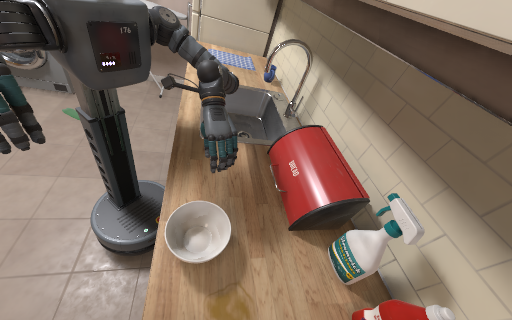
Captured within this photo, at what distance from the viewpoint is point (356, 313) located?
0.477m

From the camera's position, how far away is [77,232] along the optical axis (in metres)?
1.247

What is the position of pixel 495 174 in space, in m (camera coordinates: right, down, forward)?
(0.451, 0.027, 0.381)

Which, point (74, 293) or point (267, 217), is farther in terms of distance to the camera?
point (74, 293)

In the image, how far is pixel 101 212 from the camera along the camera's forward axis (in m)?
1.157

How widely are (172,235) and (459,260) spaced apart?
623mm

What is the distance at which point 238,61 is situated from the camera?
148.2 centimetres

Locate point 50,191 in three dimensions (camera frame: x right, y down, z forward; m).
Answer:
(-1.390, 0.213, 1.371)

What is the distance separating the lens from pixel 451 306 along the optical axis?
0.428m

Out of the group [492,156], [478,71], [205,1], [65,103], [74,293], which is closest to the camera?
[492,156]

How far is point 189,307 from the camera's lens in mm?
420

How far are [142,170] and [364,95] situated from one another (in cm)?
167.3

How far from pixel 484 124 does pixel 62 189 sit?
2069 millimetres

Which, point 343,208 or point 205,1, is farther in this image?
point 205,1

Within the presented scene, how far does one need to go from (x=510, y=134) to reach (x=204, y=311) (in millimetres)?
676

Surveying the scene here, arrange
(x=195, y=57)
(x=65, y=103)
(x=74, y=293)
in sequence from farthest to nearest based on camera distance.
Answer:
(x=65, y=103)
(x=74, y=293)
(x=195, y=57)

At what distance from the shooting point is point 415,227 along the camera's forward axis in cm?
38.4

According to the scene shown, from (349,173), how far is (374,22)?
525mm

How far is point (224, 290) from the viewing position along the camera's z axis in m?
0.457

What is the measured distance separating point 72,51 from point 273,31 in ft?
4.942

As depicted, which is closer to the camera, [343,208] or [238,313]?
[238,313]

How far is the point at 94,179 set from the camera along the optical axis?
1.515 m

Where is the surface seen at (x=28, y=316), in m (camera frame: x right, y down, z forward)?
(-1.072, 0.737, 0.955)
